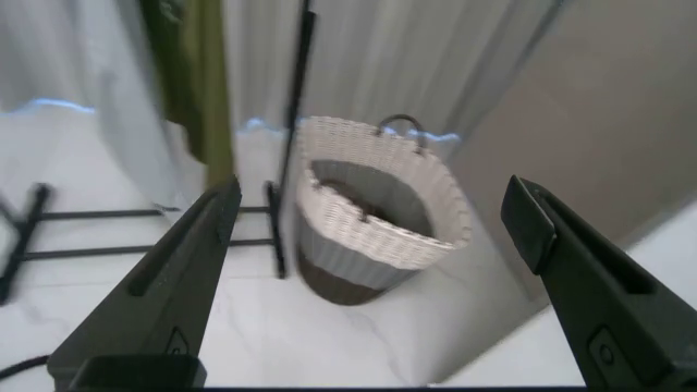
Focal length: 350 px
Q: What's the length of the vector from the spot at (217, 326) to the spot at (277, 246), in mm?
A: It's about 306 millimeters.
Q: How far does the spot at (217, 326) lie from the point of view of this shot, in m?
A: It's 1.000 meters away.
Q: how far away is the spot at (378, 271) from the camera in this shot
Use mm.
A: That's 944 millimeters.
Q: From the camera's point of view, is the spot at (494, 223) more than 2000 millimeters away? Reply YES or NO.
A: NO
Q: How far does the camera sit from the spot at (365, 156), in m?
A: Depth: 1.098 meters.
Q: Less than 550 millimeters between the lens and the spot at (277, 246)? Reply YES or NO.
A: NO
